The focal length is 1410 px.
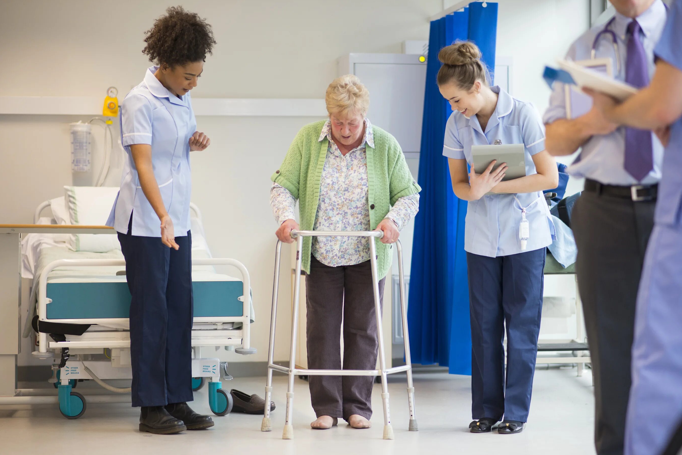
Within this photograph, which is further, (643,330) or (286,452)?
(286,452)

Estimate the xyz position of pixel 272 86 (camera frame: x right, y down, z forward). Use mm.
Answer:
(-444, -914, 9119)

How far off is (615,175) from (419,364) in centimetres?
571

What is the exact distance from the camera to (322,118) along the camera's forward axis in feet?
30.1

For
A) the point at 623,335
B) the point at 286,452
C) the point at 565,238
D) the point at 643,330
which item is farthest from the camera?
the point at 565,238

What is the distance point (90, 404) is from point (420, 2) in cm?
370

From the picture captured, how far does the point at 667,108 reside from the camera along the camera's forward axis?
102 inches

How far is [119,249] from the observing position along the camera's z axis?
814 cm

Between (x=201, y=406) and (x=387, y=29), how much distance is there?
10.5 feet

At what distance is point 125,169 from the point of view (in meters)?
5.72

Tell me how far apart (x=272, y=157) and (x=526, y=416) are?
3.69 meters

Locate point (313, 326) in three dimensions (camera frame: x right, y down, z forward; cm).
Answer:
(-12, 43, 606)

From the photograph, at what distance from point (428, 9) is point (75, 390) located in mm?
3428

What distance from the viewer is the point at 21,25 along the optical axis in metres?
8.63

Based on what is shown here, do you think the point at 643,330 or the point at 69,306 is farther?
the point at 69,306

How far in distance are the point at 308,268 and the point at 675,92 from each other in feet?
11.7

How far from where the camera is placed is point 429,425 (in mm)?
6283

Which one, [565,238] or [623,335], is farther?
[565,238]

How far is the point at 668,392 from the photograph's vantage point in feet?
8.57

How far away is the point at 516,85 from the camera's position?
31.4 ft

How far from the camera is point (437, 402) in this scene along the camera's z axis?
7.32 m

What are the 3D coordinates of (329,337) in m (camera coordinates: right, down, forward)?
(-0.05, 0.47, 6.04)

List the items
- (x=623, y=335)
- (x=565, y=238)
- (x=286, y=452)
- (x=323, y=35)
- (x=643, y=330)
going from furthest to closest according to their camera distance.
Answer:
(x=323, y=35)
(x=565, y=238)
(x=286, y=452)
(x=623, y=335)
(x=643, y=330)
